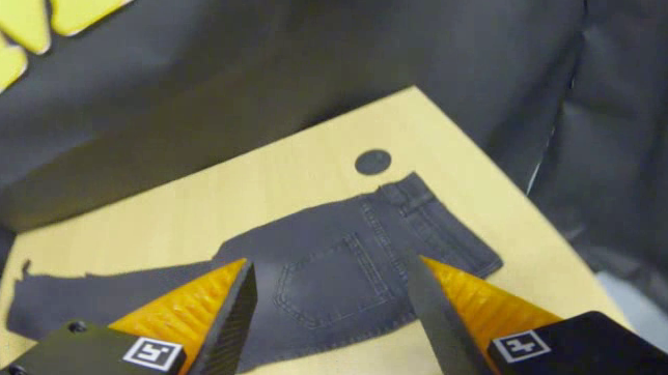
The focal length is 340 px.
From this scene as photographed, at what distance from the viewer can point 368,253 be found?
1.149ft

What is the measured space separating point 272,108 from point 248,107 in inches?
1.49

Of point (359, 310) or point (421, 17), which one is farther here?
point (421, 17)

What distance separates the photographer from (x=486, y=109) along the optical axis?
1.982ft

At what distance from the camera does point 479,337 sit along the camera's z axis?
3.41 inches

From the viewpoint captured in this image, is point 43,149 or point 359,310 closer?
point 359,310

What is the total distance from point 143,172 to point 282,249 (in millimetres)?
315

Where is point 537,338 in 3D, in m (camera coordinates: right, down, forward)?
(0.056, 0.052, 0.073)

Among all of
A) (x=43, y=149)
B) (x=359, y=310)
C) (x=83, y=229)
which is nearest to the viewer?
(x=359, y=310)

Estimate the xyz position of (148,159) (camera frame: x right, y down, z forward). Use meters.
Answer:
(-0.305, -0.042, 0.491)

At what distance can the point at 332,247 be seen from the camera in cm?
36.8

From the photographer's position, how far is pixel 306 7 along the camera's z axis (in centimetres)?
39.1

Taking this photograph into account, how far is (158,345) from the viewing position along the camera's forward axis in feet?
0.24

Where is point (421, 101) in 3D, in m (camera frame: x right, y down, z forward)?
(0.148, -0.160, 0.525)

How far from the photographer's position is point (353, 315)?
0.31 m

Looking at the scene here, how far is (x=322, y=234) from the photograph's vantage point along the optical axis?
0.38 meters

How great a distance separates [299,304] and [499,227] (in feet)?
0.76

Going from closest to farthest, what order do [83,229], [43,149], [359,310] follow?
[359,310] → [43,149] → [83,229]

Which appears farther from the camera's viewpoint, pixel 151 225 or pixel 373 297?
pixel 151 225

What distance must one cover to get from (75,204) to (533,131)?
1026mm

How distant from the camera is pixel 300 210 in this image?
1.367ft

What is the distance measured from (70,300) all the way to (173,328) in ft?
1.68

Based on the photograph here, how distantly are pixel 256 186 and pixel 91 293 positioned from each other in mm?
346
